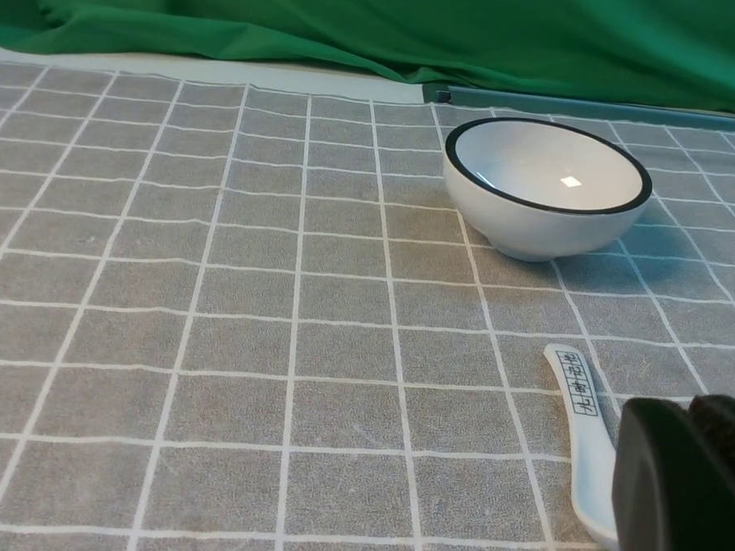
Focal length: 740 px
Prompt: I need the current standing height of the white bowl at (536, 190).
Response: roughly 5.3 centimeters

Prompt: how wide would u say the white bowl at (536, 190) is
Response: roughly 10.9 centimeters

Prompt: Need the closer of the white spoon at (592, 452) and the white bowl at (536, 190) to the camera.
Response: the white spoon

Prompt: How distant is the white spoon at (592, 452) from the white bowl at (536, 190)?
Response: roughly 19.1 centimeters

